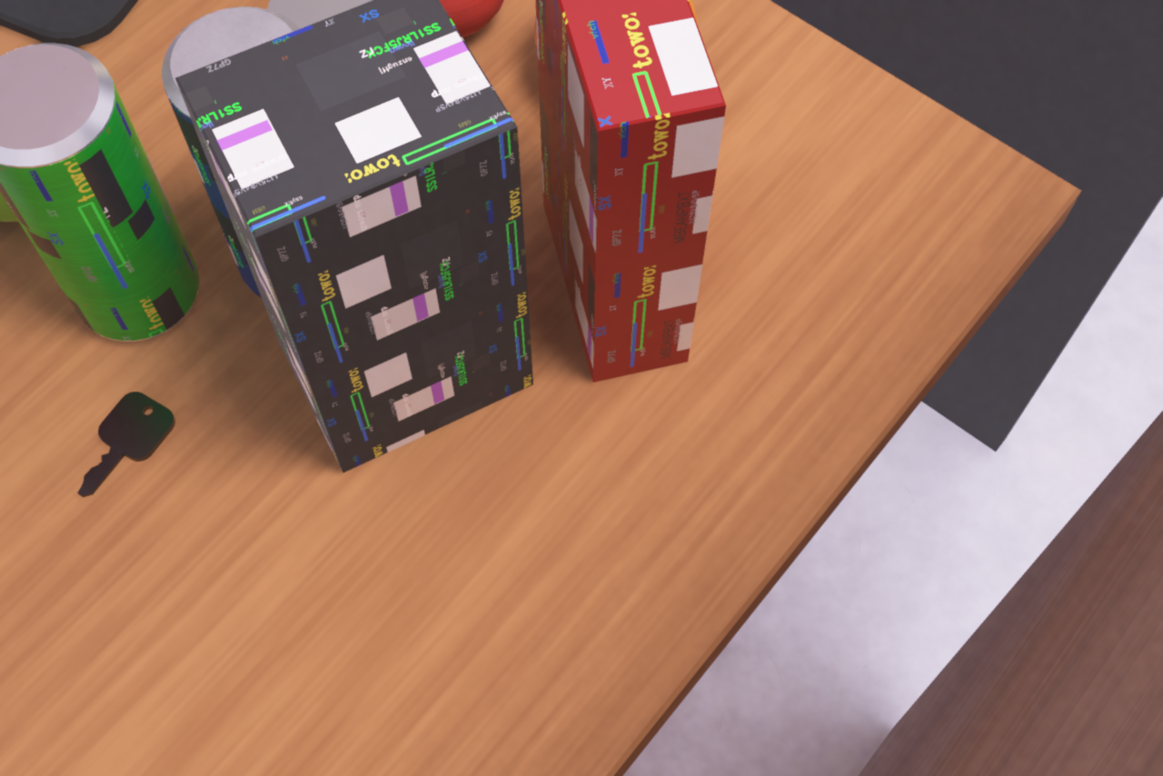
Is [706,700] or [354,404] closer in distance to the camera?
[354,404]

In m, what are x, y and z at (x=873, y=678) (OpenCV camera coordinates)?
(0.282, 0.280, 1.387)

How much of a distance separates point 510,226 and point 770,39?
0.820ft

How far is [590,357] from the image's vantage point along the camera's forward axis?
0.587m

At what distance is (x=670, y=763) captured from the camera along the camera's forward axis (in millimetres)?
1351

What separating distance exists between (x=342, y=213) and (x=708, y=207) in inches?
5.24

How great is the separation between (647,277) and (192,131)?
170 millimetres

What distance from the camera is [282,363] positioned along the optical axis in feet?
1.972

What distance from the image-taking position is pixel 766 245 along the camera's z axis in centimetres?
62.7

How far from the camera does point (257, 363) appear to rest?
0.601 metres

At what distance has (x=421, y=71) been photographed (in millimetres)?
446

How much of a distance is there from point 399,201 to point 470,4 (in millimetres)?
231

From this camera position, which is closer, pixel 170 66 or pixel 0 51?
pixel 170 66

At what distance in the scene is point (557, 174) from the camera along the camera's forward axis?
1.847 feet

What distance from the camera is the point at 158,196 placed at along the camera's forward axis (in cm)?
55.3

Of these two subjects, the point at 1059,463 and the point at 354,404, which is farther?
the point at 1059,463

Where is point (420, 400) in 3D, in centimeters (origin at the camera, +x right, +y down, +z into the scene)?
(-6.3, 0.5, 55.8)

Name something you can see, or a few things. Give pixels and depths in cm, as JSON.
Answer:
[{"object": "box", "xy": [375, 217], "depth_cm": 44.1}, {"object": "key", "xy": [129, 436], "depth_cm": 58.3}]
